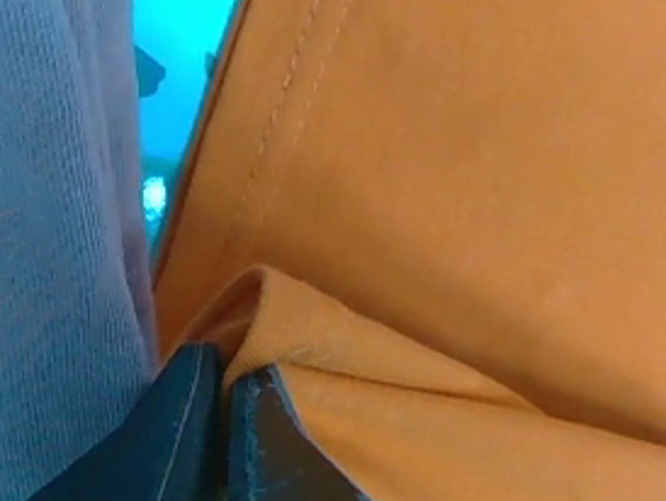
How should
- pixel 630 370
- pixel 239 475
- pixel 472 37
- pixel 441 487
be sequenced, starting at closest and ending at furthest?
1. pixel 239 475
2. pixel 472 37
3. pixel 441 487
4. pixel 630 370

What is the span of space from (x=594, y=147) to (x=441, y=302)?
0.05 meters

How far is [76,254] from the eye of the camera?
11.6 centimetres

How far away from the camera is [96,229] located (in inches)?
4.59

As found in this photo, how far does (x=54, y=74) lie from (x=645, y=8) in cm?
13.0

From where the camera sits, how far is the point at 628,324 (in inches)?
8.98

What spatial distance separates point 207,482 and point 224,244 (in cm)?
10.7

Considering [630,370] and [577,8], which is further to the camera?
[630,370]

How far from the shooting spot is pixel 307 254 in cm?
20.1

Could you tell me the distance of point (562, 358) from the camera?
0.23 metres

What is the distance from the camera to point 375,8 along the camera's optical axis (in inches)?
7.09

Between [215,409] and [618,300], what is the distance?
134mm

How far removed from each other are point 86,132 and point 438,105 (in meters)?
0.09

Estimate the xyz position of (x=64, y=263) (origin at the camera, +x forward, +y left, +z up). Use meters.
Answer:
(0.115, 0.033, -0.002)

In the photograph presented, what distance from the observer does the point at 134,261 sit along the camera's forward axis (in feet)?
0.50

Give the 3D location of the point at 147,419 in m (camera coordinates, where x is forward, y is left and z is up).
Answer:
(0.108, 0.021, -0.019)

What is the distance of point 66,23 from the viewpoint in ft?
0.36

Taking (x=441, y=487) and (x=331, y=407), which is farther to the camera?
(x=441, y=487)

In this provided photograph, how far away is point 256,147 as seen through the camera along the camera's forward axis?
187 mm

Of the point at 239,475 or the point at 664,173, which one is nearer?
the point at 239,475

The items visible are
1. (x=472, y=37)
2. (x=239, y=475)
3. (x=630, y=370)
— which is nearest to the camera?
(x=239, y=475)

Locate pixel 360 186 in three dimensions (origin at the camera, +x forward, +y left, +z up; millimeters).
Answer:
(196, -6, 13)

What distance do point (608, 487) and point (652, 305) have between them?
4.5 cm
